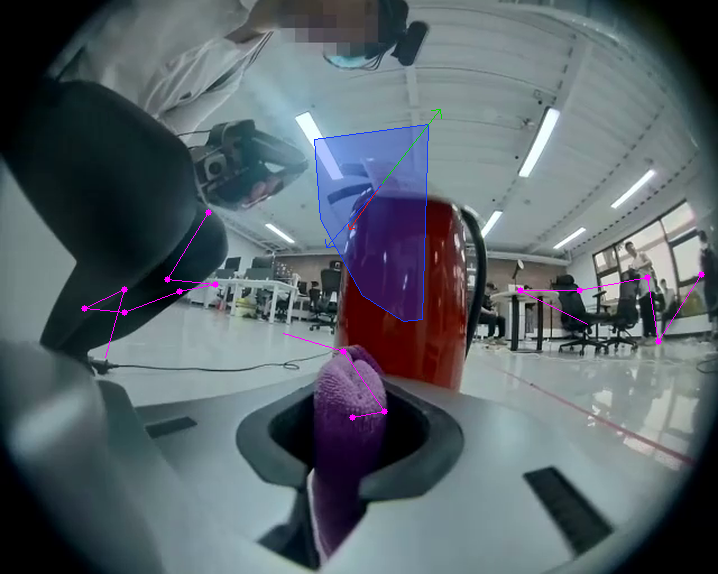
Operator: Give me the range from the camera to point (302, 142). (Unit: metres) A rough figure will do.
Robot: 2.1 metres
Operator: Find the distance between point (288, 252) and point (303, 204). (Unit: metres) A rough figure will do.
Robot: 3.0 metres
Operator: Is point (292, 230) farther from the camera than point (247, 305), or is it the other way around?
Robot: point (292, 230)
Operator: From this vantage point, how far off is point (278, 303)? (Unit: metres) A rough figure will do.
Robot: 3.5 metres
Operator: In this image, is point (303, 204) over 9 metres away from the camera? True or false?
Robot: false
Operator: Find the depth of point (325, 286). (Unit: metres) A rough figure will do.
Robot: 2.6 metres
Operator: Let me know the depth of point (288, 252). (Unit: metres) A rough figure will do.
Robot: 6.3 metres
